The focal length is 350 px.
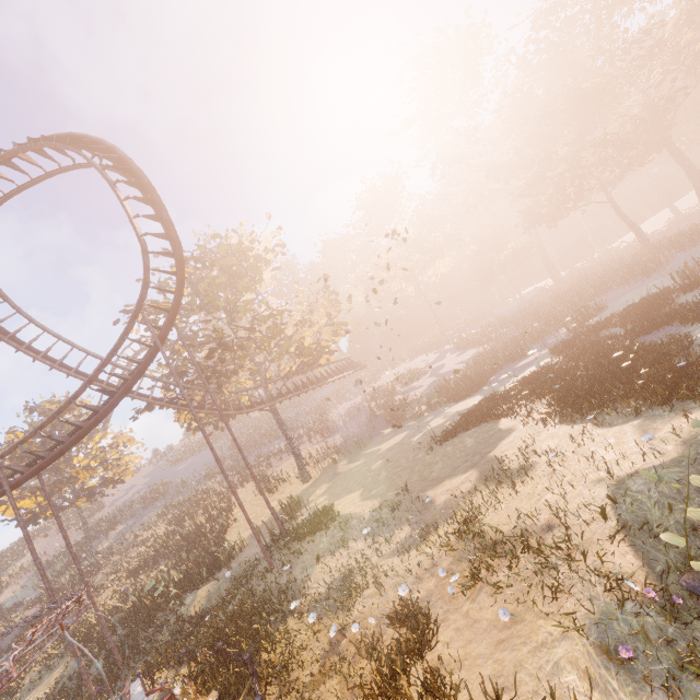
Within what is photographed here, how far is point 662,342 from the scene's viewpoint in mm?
11625

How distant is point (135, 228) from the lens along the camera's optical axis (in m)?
14.8

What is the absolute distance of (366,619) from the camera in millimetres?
8281

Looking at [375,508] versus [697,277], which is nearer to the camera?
[375,508]

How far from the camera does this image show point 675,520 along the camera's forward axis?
19.2 ft

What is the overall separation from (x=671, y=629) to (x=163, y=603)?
19.2m

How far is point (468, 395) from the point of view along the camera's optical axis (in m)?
25.1

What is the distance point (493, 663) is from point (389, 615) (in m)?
3.00

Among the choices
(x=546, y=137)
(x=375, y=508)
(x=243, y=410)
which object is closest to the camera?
(x=375, y=508)

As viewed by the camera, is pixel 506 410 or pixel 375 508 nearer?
pixel 375 508

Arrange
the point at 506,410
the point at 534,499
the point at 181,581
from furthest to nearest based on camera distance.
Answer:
1. the point at 181,581
2. the point at 506,410
3. the point at 534,499

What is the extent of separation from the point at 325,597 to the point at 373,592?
1837 millimetres

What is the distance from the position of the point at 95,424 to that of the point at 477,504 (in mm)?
15665

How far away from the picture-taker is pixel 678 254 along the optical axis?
32188 mm

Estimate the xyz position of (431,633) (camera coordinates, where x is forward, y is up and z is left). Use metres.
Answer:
(7.04, -5.71, -1.64)

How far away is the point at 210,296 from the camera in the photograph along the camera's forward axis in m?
24.0

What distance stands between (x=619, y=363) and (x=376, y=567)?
1063 cm

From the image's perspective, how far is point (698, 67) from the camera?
3781cm

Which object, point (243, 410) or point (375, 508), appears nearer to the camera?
point (375, 508)

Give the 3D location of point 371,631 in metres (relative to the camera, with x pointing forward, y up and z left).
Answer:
(8.00, -6.43, -0.49)

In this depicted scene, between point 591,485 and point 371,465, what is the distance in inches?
591

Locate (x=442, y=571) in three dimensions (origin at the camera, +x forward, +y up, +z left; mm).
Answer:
(7922, -5013, -2092)

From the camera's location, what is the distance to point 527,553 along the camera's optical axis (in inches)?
263
